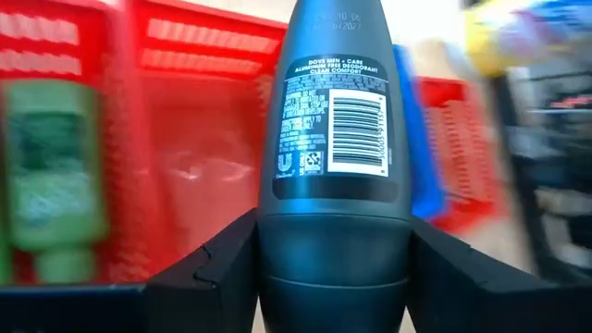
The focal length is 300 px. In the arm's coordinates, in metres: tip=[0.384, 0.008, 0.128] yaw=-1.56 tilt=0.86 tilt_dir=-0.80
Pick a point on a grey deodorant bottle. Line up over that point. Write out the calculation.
Grey deodorant bottle: at (333, 166)
Going straight down, the gripper lands at: (184, 226)
Offset right in the image ≈ -0.023 m (measured parallel to the ground, though from here the point appears right of the landing spot)
Offset up in the image ≈ 0.013 m
Image right, in the arm's axes = (cos(yaw), sin(yaw)) = (cos(-1.56), sin(-1.56)) = (0.011, -1.000)
Image up, in the arm's axes = (-sin(yaw), cos(yaw)) = (1.000, 0.011)
Move = offset right × image right + offset up × image up = -0.023 × (0.011, -1.000) + 0.013 × (1.000, 0.011) = (0.013, 0.023) m
New position = tip + move = (0.384, 0.008) + (0.013, 0.023) = (0.397, 0.031) m
Length of the move = √(0.013² + 0.023²) = 0.026 m
Lined up already (within 0.02 m)? 0.026 ≥ 0.02, so no
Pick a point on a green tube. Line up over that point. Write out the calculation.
Green tube: at (51, 176)
Going straight down, the gripper lands at: (184, 226)
Offset right in the image ≈ -0.082 m
Offset up in the image ≈ 0.025 m
Image right, in the arm's axes = (cos(yaw), sin(yaw)) = (cos(-1.56), sin(-1.56)) = (0.011, -1.000)
Image up, in the arm's axes = (-sin(yaw), cos(yaw)) = (1.000, 0.011)
Move = offset right × image right + offset up × image up = -0.082 × (0.011, -1.000) + 0.025 × (1.000, 0.011) = (0.024, 0.082) m
New position = tip + move = (0.384, 0.008) + (0.024, 0.082) = (0.408, 0.090) m
Length of the move = √(0.024² + 0.082²) = 0.085 m
Lined up already (within 0.02 m)? 0.085 ≥ 0.02, so no
